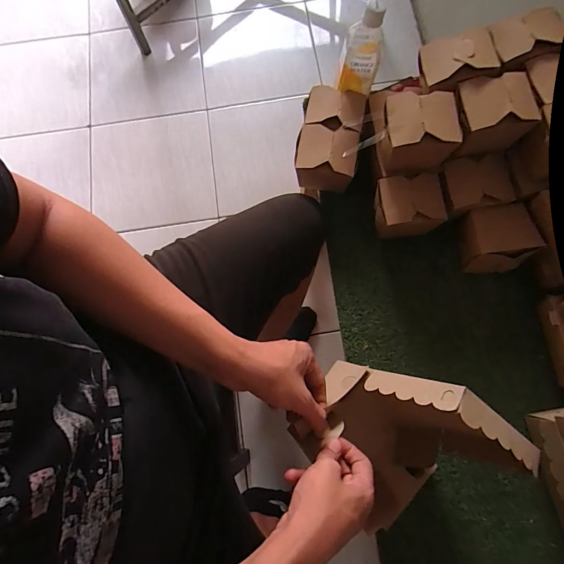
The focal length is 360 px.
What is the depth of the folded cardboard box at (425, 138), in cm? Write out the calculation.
Opposite edges: (377, 144), (461, 143)
Actual size ≈ 12.8 cm
Size in the image = sqrt((461 - 377)^2 + (144 - 143)^2) = 84 px
Depth = focal length * actual size / size in the image = 360 * 12.8 / 84 = 54.9 cm
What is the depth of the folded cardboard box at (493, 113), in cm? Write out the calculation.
Opposite edges: (459, 115), (541, 115)
Actual size ≈ 12.5 cm
Size in the image = 541 - 459 = 82 px
Depth = focal length * actual size / size in the image = 360 * 12.5 / 82 = 54.9 cm
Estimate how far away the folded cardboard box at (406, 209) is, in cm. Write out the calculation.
Opposite edges: (373, 205), (445, 205)
Actual size ≈ 12.0 cm
Size in the image = 445 - 373 = 72 px
Depth = focal length * actual size / size in the image = 360 * 12.0 / 72 = 60.0 cm
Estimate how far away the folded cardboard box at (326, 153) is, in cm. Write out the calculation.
Opposite edges: (320, 123), (320, 190)
Actual size ≈ 11.6 cm
Size in the image = 190 - 123 = 67 px
Depth = focal length * actual size / size in the image = 360 * 11.6 / 67 = 62.3 cm
